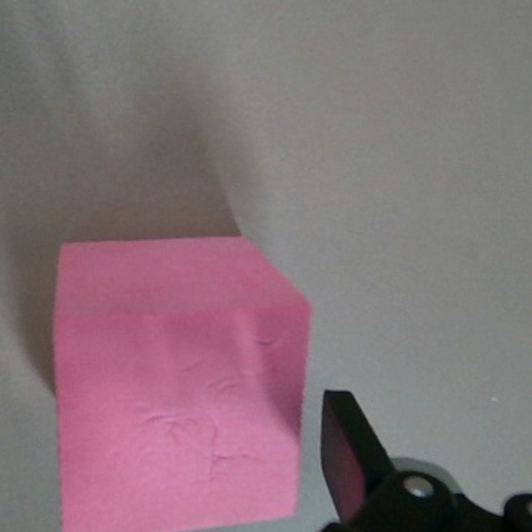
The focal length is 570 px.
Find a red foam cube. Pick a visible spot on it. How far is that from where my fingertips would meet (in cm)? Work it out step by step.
Where the fingertips would meet: at (153, 422), depth ~ 16.4 cm
Red foam cube: at (173, 426), depth ~ 12.8 cm
Ahead = object depth - fingertip depth = 12.8 - 16.4 = -3.6 cm
Right of the fingertips ~ 0.7 cm
Down from the fingertips ~ -1.3 cm
Total distance = sqrt(ahead**2 + right**2 + down**2) = sqrt((-3.6)**2 + 0.7**2 + (-1.3)**2) = 3.9 cm
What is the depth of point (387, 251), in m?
0.203
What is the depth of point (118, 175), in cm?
17.8
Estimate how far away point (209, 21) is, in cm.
17.3
